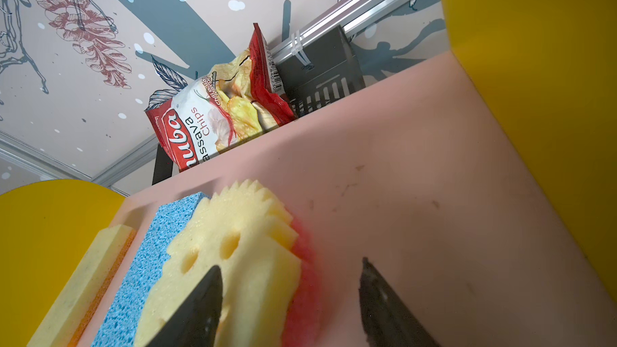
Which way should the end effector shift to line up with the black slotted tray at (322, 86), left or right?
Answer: right
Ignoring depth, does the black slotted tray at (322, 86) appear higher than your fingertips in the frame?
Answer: yes
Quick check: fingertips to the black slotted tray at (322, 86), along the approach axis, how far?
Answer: roughly 268 millimeters
